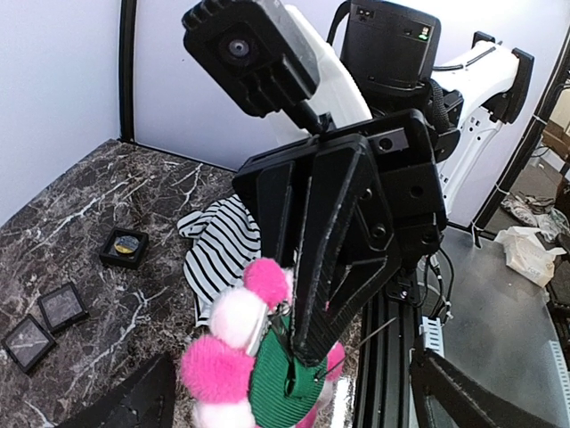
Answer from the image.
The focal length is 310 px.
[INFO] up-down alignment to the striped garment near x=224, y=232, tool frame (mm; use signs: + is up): -148
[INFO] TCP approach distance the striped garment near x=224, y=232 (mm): 383
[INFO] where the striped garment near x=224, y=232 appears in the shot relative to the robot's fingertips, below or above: above
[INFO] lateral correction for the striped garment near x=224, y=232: left
